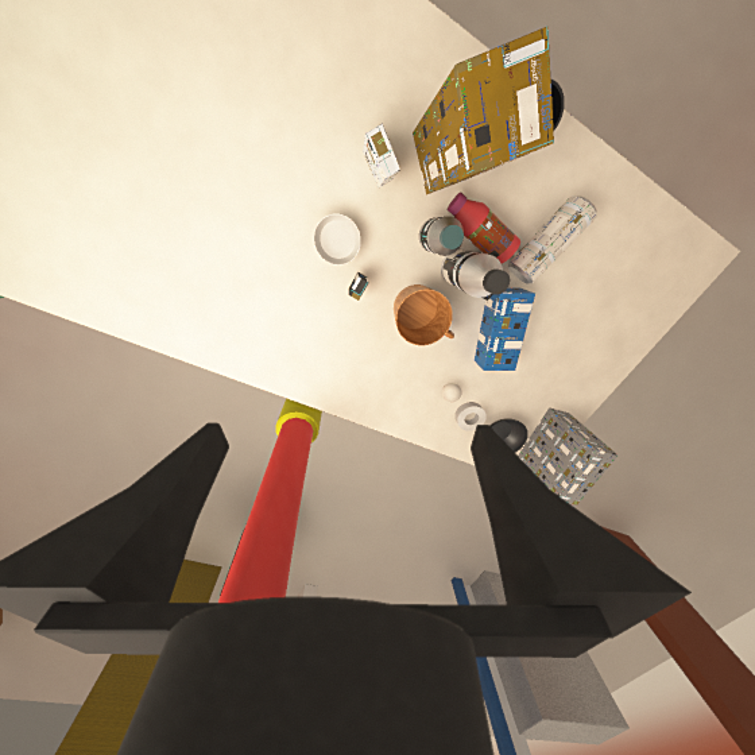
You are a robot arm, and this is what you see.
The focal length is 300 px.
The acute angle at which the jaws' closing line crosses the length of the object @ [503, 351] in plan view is 88 deg.
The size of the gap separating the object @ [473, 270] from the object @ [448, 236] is 1.2 centimetres.
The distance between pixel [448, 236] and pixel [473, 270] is 5.8 centimetres.
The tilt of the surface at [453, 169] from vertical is 0 deg.
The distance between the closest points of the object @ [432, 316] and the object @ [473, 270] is 2.3 centimetres.
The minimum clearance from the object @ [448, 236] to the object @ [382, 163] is 8.0 centimetres.
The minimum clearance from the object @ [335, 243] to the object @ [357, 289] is 2.2 centimetres.
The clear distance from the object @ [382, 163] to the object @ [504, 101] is 4.7 centimetres.
